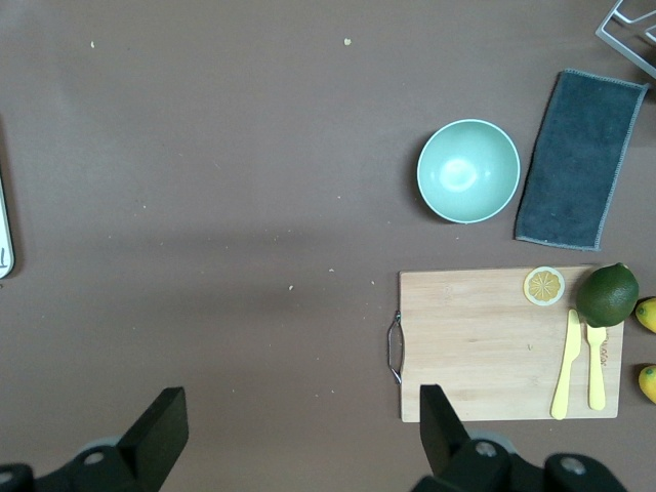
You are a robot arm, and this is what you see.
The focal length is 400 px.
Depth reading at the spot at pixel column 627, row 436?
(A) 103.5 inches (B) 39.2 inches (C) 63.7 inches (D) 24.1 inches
D
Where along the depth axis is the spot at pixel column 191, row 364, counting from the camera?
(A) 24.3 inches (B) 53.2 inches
A
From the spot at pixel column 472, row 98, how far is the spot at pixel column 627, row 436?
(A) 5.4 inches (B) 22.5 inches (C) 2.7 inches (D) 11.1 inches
B
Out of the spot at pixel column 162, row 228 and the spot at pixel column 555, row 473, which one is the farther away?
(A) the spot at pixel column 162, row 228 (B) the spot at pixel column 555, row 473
A
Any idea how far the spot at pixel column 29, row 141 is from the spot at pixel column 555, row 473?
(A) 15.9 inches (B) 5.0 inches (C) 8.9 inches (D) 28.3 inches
D
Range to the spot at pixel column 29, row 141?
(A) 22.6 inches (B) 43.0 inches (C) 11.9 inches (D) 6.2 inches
A
